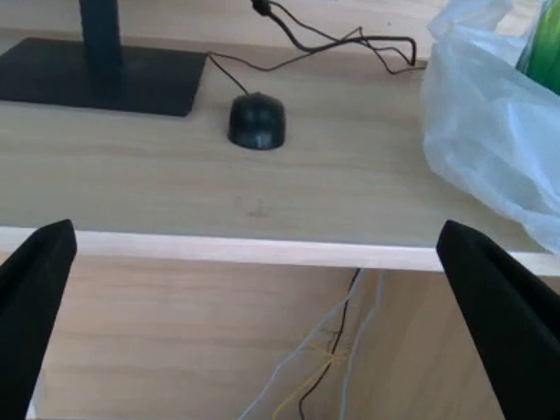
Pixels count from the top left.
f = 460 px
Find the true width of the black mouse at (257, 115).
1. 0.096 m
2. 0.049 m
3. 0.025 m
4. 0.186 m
2
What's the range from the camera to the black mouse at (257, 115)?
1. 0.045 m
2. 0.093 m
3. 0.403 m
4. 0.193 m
3
